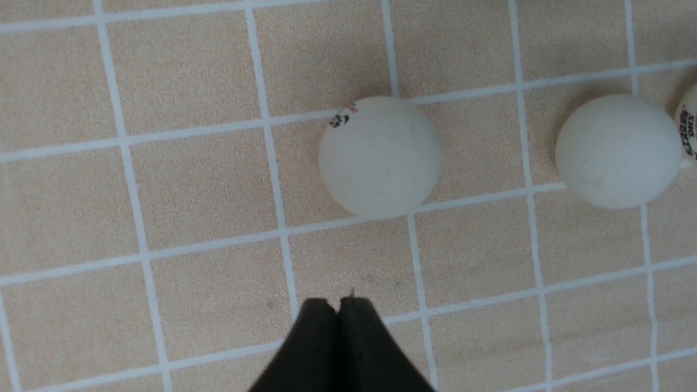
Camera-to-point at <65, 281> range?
7.6 inches
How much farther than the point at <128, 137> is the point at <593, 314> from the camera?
1.8 inches
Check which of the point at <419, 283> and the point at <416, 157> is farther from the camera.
the point at <419, 283>
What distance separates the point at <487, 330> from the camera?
9.0 inches
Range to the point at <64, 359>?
7.7 inches
